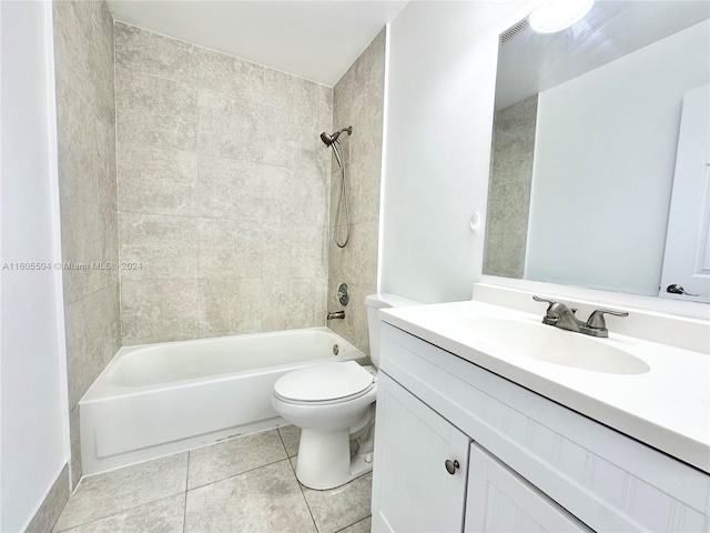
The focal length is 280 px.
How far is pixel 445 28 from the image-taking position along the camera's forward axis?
1.26 meters

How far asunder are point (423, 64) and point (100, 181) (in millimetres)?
1753

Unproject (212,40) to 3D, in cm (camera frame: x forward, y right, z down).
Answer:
(179, -90, -143)

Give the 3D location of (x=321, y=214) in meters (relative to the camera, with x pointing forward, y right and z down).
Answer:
(2.31, -0.28, -0.42)

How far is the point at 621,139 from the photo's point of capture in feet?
2.54

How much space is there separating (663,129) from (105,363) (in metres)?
2.45

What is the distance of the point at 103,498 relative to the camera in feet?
3.82

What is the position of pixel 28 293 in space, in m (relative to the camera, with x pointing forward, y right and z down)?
(0.91, -1.05, 0.09)

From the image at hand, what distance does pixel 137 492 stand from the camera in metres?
1.20

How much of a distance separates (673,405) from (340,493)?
1.25m

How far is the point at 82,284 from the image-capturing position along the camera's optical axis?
4.17 feet

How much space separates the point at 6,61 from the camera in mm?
830

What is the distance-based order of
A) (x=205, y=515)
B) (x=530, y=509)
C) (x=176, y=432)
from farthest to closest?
(x=176, y=432)
(x=205, y=515)
(x=530, y=509)

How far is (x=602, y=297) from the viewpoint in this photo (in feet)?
2.61

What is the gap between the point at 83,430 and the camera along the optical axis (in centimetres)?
123

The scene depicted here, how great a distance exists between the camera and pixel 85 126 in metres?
1.31

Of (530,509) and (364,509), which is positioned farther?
(364,509)

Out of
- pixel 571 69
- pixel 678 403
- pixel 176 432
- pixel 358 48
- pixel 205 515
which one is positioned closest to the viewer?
pixel 678 403

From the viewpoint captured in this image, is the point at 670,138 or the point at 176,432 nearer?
the point at 670,138

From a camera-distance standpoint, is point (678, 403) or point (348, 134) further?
point (348, 134)

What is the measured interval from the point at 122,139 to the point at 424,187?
5.97ft

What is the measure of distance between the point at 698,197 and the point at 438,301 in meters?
0.85

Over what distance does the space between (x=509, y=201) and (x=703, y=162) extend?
1.51 feet
